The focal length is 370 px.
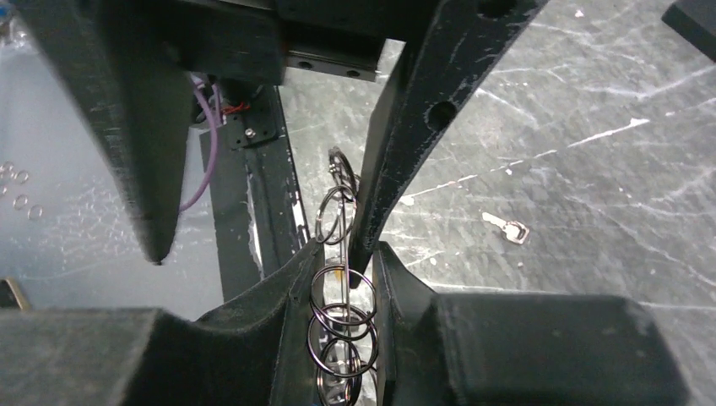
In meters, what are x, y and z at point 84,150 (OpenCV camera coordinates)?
(-0.437, -0.080, 0.567)

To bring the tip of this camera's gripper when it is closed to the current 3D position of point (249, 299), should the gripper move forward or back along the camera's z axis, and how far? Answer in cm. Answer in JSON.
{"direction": "back", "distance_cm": 6.3}

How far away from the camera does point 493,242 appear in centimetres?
41.5

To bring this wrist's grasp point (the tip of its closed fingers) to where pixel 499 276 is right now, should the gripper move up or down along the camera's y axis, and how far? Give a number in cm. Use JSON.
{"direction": "down", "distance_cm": 6.4}

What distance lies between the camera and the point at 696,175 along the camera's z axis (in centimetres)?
40.2

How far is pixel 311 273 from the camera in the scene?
0.116 m

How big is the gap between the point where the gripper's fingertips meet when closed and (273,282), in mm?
54

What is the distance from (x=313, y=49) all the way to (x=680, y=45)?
0.542 meters

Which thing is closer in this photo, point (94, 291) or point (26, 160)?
point (94, 291)

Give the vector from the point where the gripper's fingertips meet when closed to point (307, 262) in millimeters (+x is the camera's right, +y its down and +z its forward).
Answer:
(-12, 0, -35)

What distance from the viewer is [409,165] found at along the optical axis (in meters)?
0.113

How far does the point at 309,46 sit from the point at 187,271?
1.351ft

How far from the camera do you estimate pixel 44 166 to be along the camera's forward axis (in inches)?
22.44

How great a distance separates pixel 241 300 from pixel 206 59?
97mm

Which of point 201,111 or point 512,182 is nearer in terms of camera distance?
point 512,182

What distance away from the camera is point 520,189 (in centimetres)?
43.1

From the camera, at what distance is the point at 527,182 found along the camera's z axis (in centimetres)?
43.2

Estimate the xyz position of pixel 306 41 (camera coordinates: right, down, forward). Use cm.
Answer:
(-2.2, -6.0, 13.7)

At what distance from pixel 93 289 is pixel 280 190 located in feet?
0.925

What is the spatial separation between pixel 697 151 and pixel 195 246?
61.2cm

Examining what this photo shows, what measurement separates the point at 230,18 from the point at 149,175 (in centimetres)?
5.6

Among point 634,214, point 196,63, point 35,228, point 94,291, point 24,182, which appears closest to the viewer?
point 196,63

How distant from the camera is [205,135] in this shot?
20.88 inches

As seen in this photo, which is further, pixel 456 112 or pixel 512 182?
pixel 512 182

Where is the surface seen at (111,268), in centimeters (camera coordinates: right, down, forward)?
(-34.0, 9.0, 48.7)

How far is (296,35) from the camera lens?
0.134 m

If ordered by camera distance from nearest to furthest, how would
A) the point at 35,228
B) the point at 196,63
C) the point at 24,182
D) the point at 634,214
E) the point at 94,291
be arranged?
1. the point at 196,63
2. the point at 634,214
3. the point at 94,291
4. the point at 35,228
5. the point at 24,182
